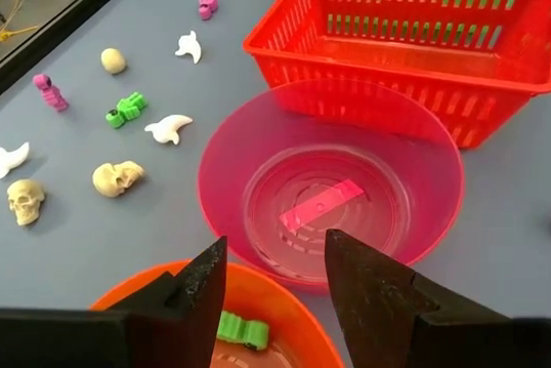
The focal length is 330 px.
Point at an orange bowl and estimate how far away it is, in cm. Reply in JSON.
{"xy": [260, 300], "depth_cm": 14.2}
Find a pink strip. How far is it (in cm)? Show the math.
Pixel: (310, 209)
Endpoints: (285, 224), (355, 185)
Apparent size = sqrt((355 - 285)^2 + (224 - 185)^2) = 80 px
Physical size: about 4.8 cm
Depth = focal length * physical size / apparent size = 330 * 4.8 / 80 = 19.8 cm
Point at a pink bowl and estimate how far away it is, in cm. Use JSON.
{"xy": [331, 157], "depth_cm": 20.7}
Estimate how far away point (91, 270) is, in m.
0.204
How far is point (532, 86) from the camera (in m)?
0.139
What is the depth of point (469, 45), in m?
0.228
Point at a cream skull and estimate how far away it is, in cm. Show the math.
Pixel: (26, 195)
Endpoints: (24, 179), (30, 223)
Apparent size = sqrt((30 - 24)^2 + (223 - 179)^2) = 44 px
Physical size: about 3.2 cm
Depth = focal length * physical size / apparent size = 330 * 3.2 / 44 = 24.0 cm
